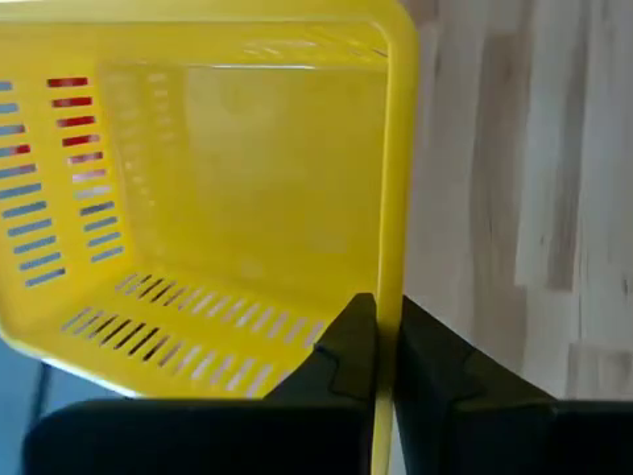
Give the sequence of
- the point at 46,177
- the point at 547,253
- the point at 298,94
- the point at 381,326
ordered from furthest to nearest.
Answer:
the point at 547,253 > the point at 46,177 > the point at 298,94 > the point at 381,326

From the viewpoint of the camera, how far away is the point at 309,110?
0.141 meters

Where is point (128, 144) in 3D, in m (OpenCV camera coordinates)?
(-0.077, -0.039, 0.183)

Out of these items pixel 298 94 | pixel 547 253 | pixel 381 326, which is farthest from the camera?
pixel 547 253

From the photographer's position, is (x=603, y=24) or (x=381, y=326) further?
(x=603, y=24)

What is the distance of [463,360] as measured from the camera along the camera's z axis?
68 mm

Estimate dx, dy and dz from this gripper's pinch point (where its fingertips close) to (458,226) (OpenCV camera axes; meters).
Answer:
(0.109, -0.030, 0.266)

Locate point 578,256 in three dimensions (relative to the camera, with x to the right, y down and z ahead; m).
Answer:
(0.214, 0.016, 0.331)

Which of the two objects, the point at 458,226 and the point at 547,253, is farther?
the point at 458,226

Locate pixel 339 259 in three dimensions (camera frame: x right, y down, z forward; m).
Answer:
(0.009, 0.008, 0.152)

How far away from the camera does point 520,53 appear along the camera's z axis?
1.228 ft

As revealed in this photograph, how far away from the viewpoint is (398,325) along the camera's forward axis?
8.6cm

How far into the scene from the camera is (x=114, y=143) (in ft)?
0.614

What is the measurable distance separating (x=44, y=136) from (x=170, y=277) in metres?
0.072

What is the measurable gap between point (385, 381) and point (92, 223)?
0.494ft

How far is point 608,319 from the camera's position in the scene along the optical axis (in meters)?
0.315

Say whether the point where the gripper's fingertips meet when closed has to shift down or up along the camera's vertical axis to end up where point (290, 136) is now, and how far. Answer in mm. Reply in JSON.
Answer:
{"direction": "up", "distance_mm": 54}

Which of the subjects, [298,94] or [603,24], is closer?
[298,94]

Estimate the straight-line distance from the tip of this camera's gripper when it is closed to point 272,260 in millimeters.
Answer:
68

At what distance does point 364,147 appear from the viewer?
136 mm

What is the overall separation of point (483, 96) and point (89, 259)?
34.5cm

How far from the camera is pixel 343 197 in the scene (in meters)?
0.145

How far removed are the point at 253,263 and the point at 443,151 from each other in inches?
10.93

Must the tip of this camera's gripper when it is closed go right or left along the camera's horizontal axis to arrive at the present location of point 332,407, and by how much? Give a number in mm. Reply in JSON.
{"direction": "left", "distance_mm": 17}

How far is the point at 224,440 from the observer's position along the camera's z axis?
0.115ft

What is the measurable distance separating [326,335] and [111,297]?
139 mm

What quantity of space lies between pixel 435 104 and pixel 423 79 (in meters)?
0.029
